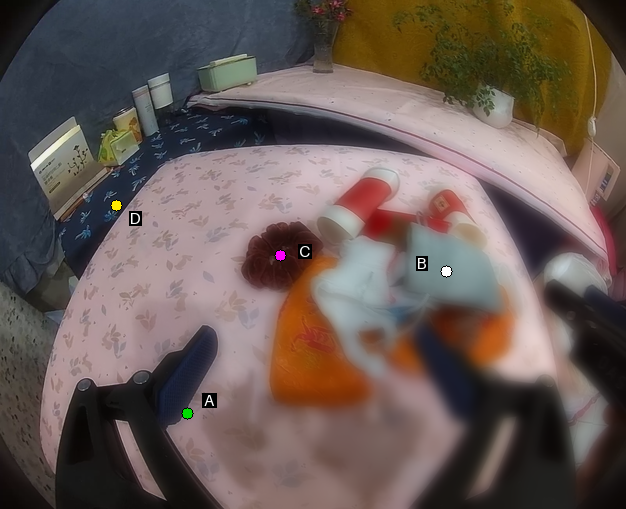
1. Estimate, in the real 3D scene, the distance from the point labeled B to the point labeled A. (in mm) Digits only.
252
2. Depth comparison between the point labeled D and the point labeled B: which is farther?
point labeled D
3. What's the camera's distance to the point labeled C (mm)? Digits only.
244
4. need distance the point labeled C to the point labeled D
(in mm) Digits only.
422
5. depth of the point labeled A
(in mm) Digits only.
155
